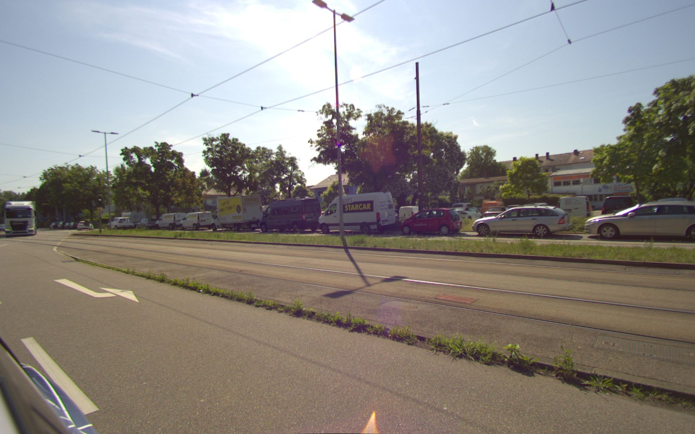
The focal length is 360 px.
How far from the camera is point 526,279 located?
7268 mm

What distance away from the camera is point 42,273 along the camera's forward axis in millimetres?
11298

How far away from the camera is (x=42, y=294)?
25.2 ft

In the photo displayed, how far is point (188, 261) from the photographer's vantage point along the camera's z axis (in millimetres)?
12607

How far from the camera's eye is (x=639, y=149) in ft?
118

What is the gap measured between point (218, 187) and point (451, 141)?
31821 mm

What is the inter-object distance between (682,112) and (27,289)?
22624mm

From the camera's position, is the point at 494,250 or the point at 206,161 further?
the point at 206,161

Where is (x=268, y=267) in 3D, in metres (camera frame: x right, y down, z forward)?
(-2.14, 1.47, 10.51)

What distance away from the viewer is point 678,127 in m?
15.8

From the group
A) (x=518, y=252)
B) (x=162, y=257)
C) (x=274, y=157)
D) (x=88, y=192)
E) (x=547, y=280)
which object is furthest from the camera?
(x=88, y=192)

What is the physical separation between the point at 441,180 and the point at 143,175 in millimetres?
39830

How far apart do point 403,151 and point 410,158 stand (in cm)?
97

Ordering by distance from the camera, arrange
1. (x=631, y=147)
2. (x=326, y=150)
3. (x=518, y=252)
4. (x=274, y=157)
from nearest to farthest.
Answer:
(x=518, y=252) → (x=326, y=150) → (x=274, y=157) → (x=631, y=147)

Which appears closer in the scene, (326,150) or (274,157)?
(326,150)

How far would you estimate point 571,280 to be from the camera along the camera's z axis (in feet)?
23.1

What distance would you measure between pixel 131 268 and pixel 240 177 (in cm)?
2803

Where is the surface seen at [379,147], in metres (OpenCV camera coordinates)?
(2.79, -4.95, 26.76)

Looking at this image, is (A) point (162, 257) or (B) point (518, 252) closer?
(B) point (518, 252)

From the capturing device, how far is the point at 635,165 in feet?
112

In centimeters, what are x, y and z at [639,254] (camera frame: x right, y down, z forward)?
(703, 89, 853)

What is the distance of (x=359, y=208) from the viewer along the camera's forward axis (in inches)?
923

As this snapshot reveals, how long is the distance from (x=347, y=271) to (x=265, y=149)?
103 feet
